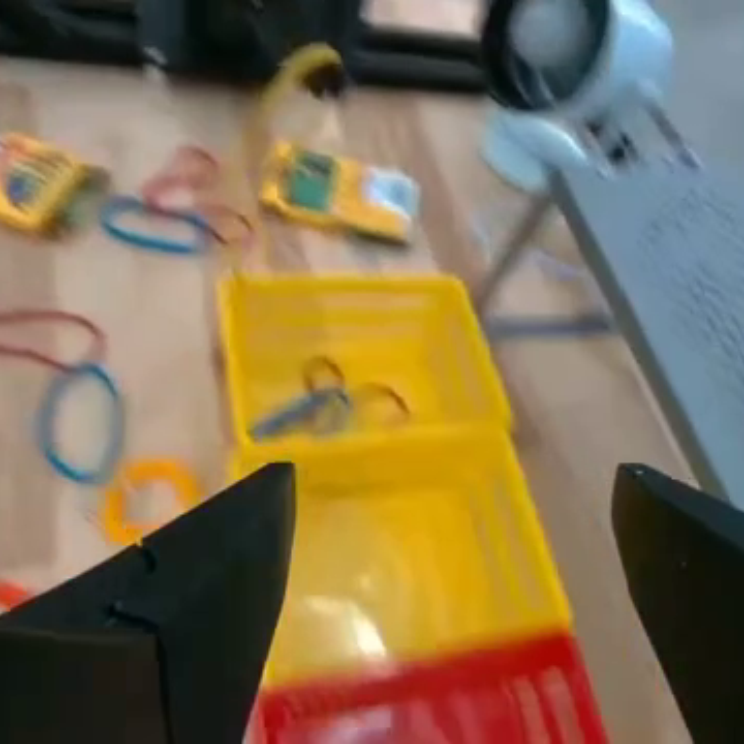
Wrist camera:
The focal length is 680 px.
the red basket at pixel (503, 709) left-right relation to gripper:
right
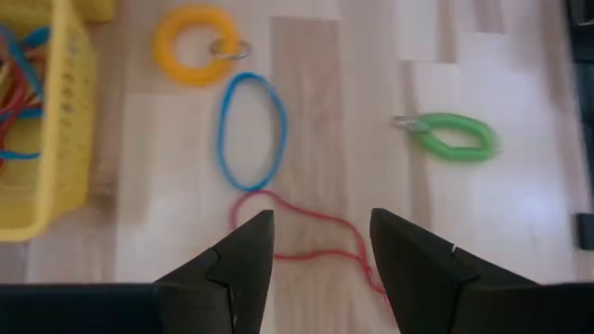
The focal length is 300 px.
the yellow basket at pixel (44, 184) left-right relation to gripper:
left
